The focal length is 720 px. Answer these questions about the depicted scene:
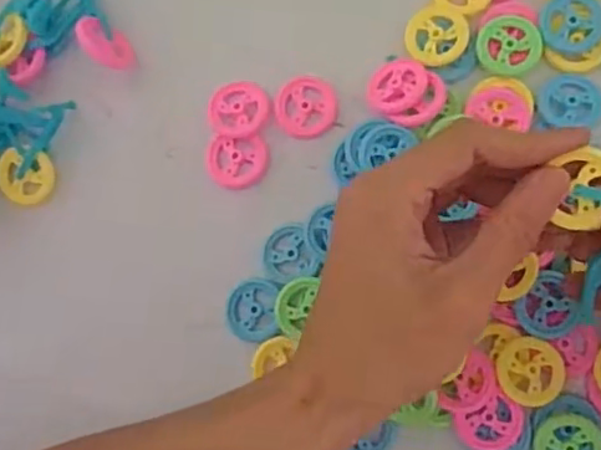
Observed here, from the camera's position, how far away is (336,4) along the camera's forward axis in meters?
0.466

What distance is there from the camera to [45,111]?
34.8 cm

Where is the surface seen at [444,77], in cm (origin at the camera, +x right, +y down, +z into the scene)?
(6.8, -7.0, 33.7)

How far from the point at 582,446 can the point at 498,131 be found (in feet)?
0.508

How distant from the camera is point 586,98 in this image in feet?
1.068

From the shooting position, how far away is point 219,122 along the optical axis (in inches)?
13.89

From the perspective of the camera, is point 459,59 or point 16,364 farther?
point 16,364

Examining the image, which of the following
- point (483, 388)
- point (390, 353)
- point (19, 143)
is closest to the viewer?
point (390, 353)

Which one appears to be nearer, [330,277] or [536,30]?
[330,277]

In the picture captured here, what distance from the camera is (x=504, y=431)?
310 mm

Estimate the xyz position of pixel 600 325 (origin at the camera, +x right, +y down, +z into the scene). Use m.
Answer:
(0.133, 0.044, 0.312)

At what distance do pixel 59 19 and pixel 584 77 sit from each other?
0.846ft

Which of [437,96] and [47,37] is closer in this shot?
[437,96]

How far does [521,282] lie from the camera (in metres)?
0.311

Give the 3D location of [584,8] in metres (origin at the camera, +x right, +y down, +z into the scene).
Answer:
(0.131, -0.100, 0.325)

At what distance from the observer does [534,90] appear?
33.0 centimetres

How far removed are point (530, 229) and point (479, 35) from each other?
0.419ft

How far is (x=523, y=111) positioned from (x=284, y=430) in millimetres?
182

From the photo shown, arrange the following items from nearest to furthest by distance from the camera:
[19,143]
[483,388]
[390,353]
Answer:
[390,353] → [483,388] → [19,143]

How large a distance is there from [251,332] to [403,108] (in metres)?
0.127

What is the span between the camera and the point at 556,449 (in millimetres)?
305

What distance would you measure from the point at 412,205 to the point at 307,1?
10.44 inches

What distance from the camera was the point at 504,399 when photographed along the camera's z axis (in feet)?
1.021
